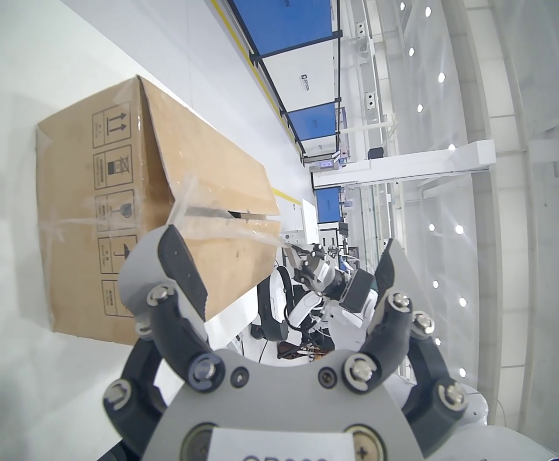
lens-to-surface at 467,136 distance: 4.7 m
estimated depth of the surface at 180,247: 0.1 m
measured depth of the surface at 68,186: 0.2 m
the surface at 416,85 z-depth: 5.3 m
